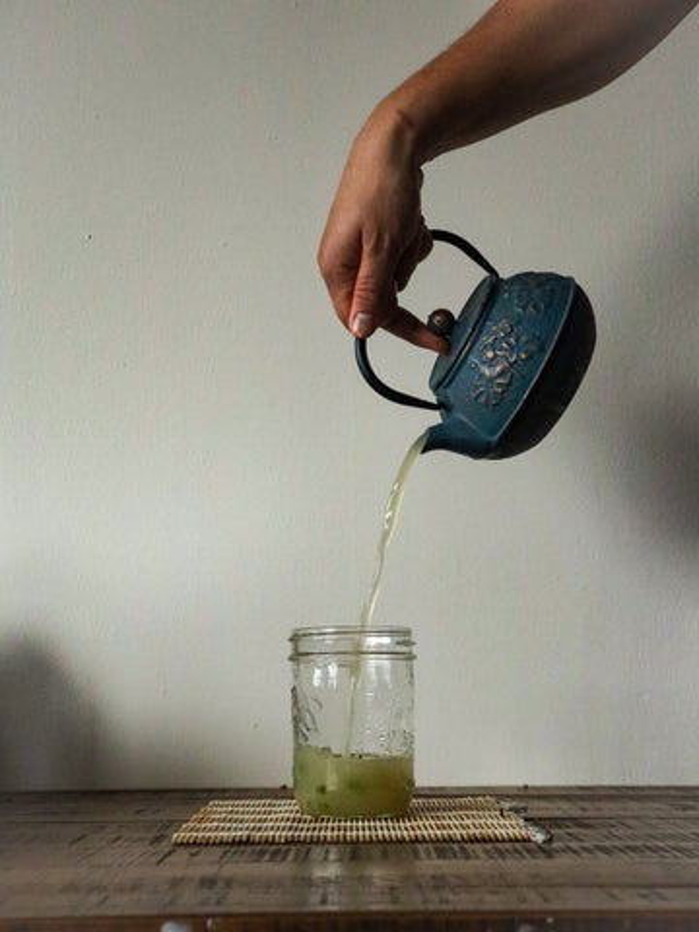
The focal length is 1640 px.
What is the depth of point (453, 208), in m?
1.335
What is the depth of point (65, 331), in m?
1.336
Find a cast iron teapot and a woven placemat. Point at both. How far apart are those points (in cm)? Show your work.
Cast iron teapot: pixel (501, 362), depth ~ 107.1 cm
Woven placemat: pixel (352, 832), depth ~ 99.7 cm
Offset across the image ~ 30.6 cm
Depth offset = 107.1 - 99.7 = 7.4 cm
Straight-line distance = sqrt(offset across the image**2 + depth offset**2) = sqrt(30.6**2 + 7.4**2) = 31.5 cm
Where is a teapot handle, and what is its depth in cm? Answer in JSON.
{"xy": [364, 342], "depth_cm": 109.0}
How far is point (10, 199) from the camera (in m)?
1.350
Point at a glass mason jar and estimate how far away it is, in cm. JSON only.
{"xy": [352, 719], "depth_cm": 108.8}
